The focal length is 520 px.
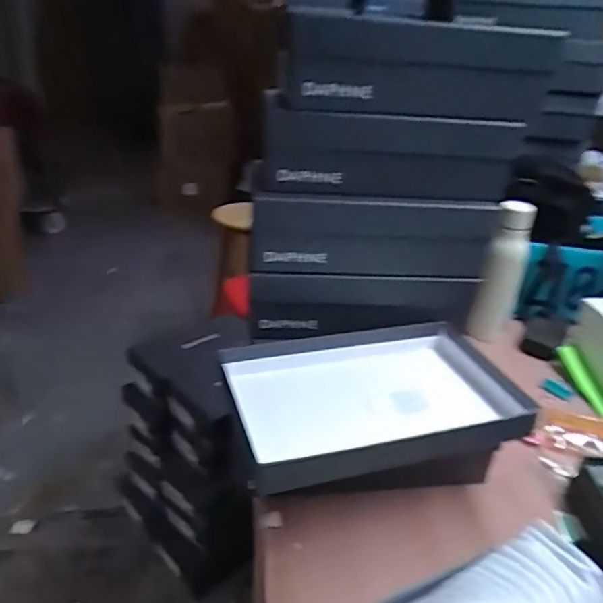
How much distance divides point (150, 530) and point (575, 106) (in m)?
1.321

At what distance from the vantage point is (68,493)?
1.335m

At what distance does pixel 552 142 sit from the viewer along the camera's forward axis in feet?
3.703

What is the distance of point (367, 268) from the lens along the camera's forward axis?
0.653 metres

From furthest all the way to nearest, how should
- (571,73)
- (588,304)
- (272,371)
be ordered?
(571,73) → (588,304) → (272,371)

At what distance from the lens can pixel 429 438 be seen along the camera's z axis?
0.492m

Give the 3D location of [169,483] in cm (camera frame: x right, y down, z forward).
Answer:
(-29.2, 40.4, 115.8)

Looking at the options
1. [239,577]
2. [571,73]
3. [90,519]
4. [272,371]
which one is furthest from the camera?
[90,519]

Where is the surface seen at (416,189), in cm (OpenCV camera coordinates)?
(15.4, -15.0, 70.0)

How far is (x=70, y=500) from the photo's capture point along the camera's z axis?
4.342 feet

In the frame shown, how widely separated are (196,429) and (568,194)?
84.5 cm

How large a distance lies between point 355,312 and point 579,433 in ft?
1.094

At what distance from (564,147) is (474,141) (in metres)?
0.602

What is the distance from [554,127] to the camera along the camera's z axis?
1.085m

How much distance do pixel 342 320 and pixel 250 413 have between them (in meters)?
0.168

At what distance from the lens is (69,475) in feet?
4.479

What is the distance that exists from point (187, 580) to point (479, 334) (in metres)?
0.818

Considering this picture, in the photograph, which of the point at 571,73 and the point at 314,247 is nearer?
the point at 314,247

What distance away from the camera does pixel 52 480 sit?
136.2 cm

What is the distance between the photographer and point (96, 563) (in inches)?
47.28

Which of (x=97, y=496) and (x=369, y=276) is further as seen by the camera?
(x=97, y=496)

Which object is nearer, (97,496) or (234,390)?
(234,390)

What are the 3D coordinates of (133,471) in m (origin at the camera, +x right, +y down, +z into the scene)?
(-0.411, 0.414, 1.275)
